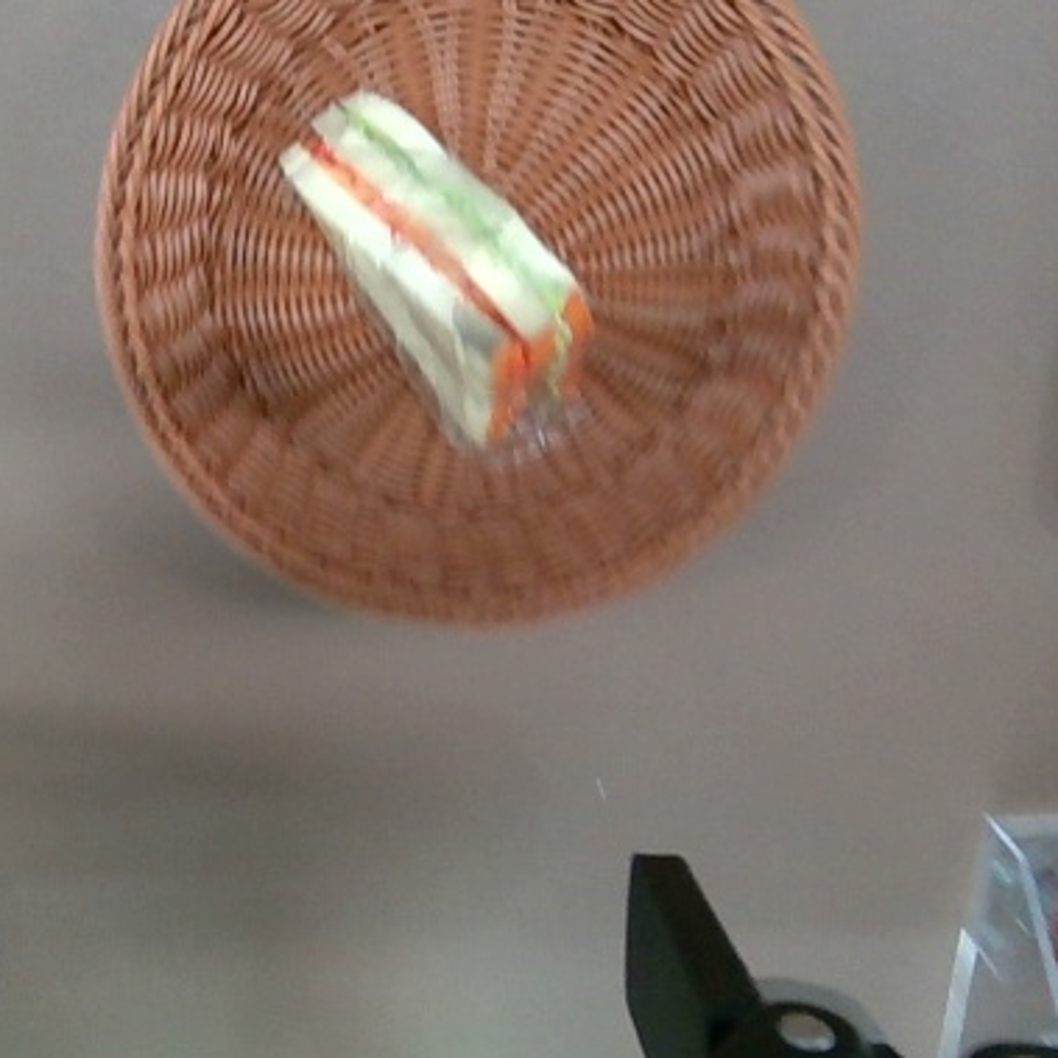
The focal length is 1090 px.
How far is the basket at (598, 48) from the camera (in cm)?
41.5
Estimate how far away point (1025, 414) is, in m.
0.485
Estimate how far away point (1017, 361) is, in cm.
47.7
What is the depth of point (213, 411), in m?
0.461
